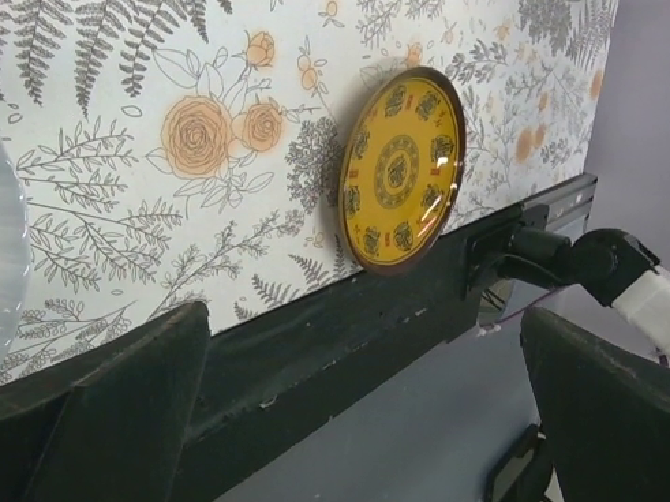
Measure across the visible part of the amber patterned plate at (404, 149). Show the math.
Real size ≈ 14.8 cm
Opposite edges: (383, 273), (421, 66)
Size in pixels = √((421 − 383)² + (273 − 66)²) = 210 px
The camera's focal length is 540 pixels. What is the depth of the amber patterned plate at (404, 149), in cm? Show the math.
Distance = focal length × real size / size in pixels = 540 × 14.8 / 210 = 38.1 cm
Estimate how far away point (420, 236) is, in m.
0.43
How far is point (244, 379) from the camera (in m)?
0.34
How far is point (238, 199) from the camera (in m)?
0.29
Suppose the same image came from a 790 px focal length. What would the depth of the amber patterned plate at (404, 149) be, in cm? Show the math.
Distance = focal length × real size / size in pixels = 790 × 14.8 / 210 = 55.7 cm
